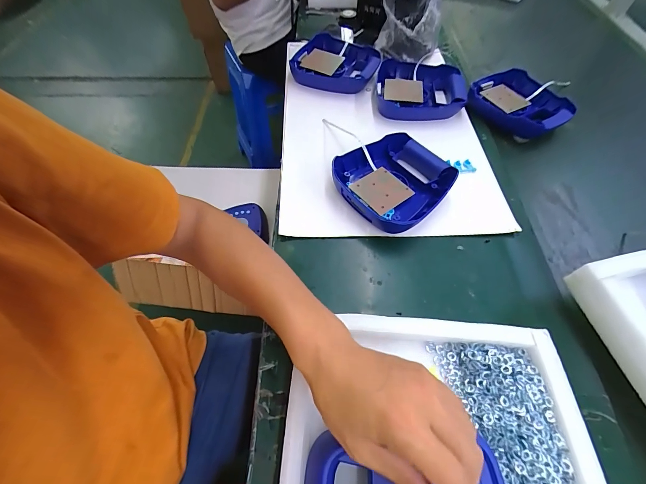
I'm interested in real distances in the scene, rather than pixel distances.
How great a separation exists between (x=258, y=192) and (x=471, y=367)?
0.89 meters

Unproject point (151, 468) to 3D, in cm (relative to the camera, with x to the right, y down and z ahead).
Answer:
(-20.5, 27.1, 35.8)

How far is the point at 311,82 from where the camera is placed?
665 millimetres

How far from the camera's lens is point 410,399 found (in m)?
0.21

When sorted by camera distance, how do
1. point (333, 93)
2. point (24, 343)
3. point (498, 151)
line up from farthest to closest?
point (333, 93) > point (498, 151) > point (24, 343)

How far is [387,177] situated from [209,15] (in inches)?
46.09

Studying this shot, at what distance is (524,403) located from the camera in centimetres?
31.3

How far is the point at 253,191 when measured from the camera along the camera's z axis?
1079mm

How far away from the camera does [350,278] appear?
1.387 feet

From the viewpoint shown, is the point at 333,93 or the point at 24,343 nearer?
the point at 24,343

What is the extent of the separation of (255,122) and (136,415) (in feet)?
4.03

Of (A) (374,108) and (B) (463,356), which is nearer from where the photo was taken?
(B) (463,356)

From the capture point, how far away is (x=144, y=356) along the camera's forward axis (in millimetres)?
336

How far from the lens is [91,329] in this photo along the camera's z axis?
279 millimetres

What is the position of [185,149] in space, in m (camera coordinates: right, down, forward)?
(-0.806, -0.542, 1.755)

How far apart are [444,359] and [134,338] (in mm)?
346

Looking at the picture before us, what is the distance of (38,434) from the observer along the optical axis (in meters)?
0.26

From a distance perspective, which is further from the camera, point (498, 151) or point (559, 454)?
point (498, 151)

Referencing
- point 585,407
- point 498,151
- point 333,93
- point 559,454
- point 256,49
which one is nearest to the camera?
point 559,454

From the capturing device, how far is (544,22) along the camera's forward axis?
88.6 cm

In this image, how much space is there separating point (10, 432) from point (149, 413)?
0.457 feet

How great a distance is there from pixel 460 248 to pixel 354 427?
12.67 inches

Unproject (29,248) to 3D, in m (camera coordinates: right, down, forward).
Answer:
(-0.221, 0.005, 0.225)
